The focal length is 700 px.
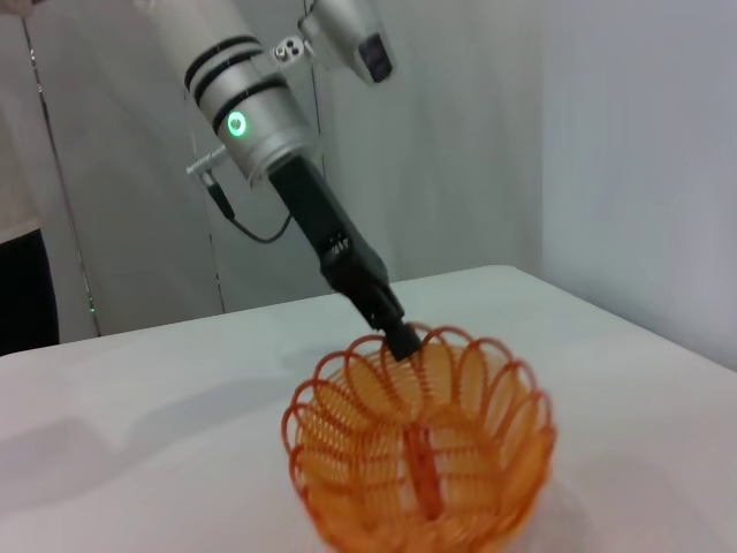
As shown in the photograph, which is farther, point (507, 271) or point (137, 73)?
point (137, 73)

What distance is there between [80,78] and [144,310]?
2.224ft

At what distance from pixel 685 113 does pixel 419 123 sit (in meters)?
0.889

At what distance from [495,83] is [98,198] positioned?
1.279m

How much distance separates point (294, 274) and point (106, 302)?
0.559 m

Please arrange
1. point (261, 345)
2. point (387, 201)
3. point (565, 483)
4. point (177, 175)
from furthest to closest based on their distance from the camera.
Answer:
point (177, 175), point (387, 201), point (261, 345), point (565, 483)

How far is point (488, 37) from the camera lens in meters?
1.172

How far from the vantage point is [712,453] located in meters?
0.483

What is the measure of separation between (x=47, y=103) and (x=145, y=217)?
390 millimetres

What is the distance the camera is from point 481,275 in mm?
873

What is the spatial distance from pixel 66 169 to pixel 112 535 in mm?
1717

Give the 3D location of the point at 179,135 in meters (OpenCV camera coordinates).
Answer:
(-0.563, -0.408, 2.000)

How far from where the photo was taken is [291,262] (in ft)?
7.204

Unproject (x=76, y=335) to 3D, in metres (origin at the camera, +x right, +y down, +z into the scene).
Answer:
(-0.883, 0.170, 2.071)

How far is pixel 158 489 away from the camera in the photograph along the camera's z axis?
481mm

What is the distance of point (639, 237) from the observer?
2.327ft

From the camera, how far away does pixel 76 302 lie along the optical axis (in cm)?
204.4

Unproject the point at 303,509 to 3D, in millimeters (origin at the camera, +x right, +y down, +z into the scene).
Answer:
(-47, 148, 449)

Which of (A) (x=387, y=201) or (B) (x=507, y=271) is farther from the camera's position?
(A) (x=387, y=201)

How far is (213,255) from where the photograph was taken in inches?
83.60

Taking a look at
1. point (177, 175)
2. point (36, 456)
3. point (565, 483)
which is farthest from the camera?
point (177, 175)

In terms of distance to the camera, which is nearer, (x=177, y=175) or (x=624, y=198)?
(x=624, y=198)

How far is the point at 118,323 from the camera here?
2.096 meters
